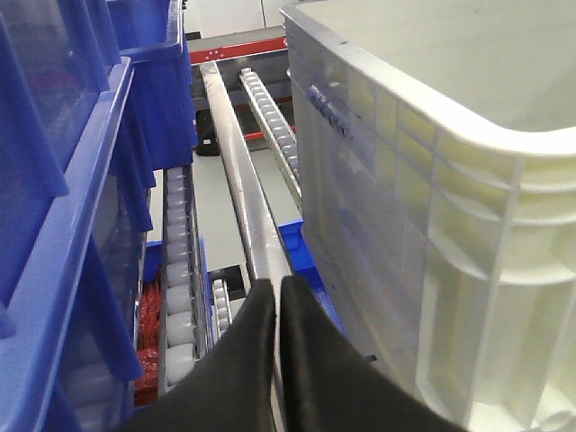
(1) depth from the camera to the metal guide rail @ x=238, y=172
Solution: 22.9 in
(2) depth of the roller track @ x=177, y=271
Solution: 18.0 in
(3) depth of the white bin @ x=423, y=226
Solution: 7.8 in
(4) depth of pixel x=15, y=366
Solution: 5.8 in
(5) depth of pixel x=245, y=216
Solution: 19.5 in
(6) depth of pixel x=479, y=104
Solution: 17.1 in
